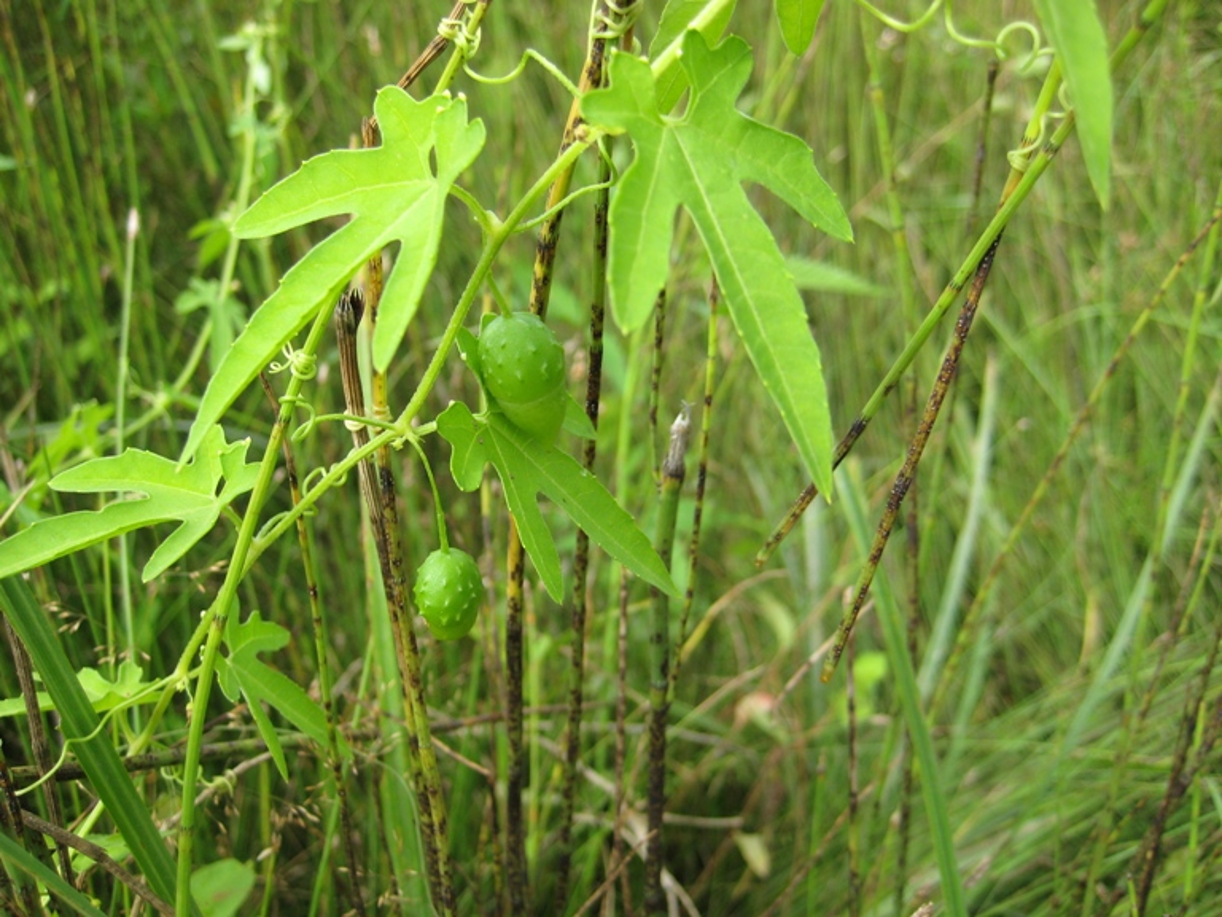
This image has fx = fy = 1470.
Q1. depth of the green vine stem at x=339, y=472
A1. 228 mm.

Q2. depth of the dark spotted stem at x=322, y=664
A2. 264 mm.

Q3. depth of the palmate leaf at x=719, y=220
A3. 198 mm.

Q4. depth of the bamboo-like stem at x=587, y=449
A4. 275 mm.

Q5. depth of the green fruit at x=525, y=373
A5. 221 mm.

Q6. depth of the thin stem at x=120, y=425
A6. 340 mm.

